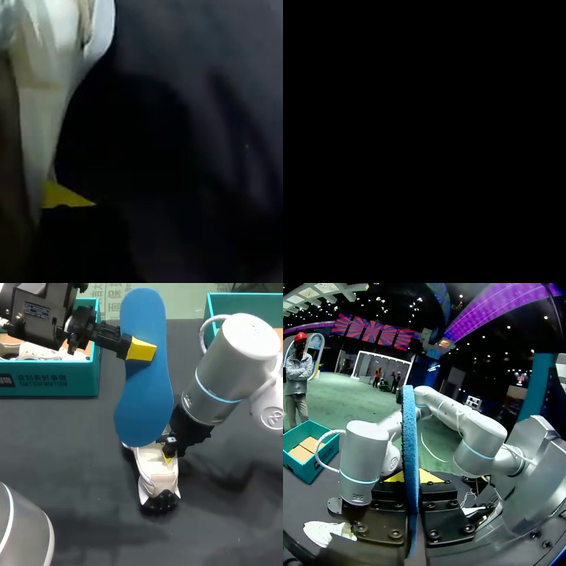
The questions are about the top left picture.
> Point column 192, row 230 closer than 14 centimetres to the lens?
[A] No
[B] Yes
A
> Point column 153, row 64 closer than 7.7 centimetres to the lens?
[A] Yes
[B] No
B
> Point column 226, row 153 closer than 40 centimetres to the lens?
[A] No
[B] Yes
B
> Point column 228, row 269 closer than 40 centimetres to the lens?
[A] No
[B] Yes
B
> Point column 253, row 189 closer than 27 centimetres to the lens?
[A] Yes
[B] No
A
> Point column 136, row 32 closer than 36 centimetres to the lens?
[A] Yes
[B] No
A
